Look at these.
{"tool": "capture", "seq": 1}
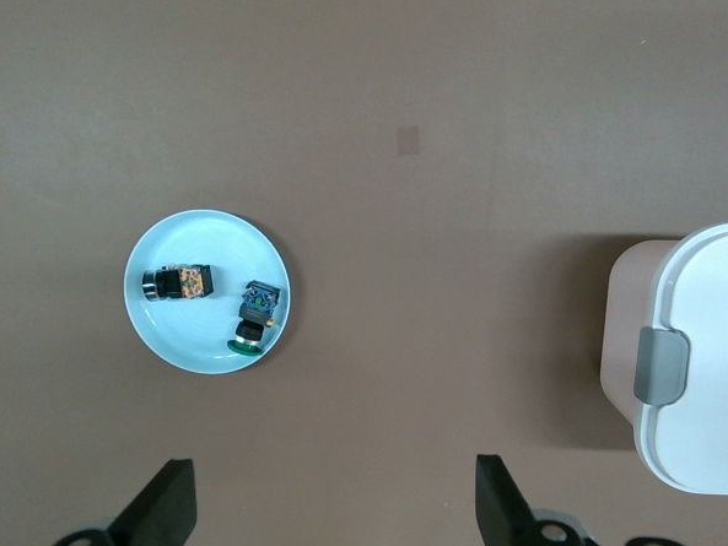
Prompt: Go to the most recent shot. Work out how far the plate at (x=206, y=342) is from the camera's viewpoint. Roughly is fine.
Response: 22 inches

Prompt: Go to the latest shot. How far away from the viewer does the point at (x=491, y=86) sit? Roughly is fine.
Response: 20 inches

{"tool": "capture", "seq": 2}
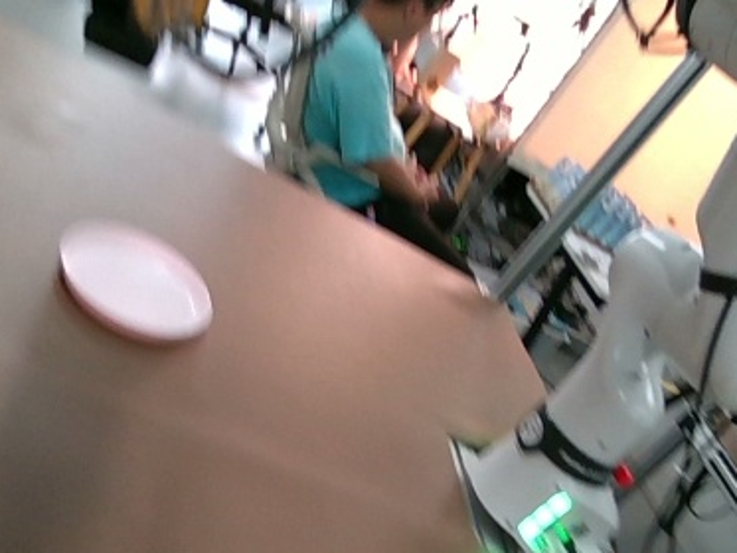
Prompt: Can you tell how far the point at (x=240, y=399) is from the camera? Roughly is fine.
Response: 34 inches

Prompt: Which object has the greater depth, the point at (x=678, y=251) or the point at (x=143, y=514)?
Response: the point at (x=678, y=251)

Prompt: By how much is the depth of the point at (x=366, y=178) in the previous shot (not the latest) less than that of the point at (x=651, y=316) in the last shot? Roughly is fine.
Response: 13 inches

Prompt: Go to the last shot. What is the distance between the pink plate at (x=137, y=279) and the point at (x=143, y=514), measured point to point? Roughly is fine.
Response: 13 inches

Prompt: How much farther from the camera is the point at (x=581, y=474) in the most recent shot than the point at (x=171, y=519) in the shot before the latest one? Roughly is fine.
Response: 31 inches

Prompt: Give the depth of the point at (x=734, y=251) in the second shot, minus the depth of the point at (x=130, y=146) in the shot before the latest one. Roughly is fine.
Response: 8 inches

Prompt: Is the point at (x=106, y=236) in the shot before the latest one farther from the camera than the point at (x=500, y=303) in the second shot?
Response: nope

